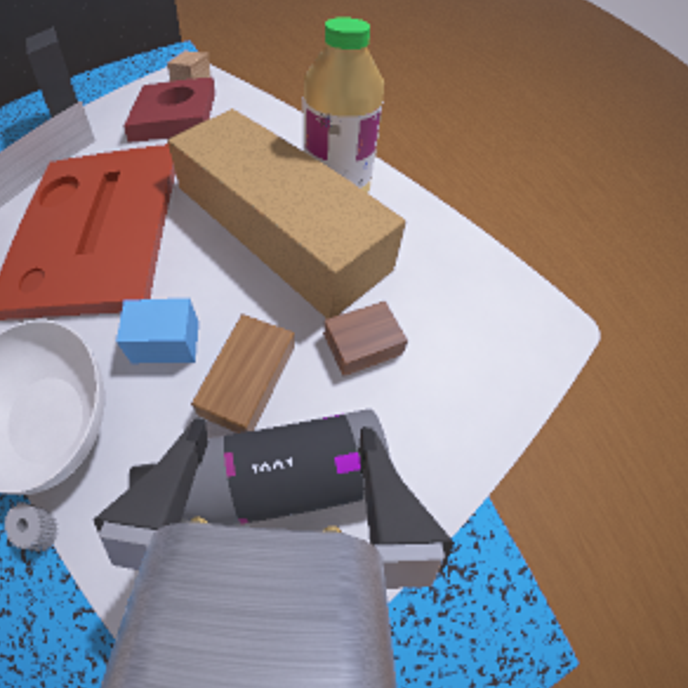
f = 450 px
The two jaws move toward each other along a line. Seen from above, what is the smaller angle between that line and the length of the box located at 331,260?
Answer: Approximately 45 deg.
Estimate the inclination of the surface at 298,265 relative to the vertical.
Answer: Approximately 0 deg.
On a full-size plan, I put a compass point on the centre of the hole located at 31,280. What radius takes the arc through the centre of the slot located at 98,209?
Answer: Approximately 3 inches.
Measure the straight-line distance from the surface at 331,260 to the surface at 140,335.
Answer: Approximately 5 inches.
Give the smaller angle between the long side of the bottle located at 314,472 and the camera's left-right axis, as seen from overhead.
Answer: Approximately 14 deg.
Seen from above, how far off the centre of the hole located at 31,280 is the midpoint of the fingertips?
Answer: Approximately 10 inches.
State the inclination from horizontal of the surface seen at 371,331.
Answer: Approximately 0 deg.
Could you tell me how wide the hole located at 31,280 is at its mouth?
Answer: Approximately 1 inch.
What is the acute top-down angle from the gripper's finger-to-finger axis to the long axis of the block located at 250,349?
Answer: Approximately 70 deg.
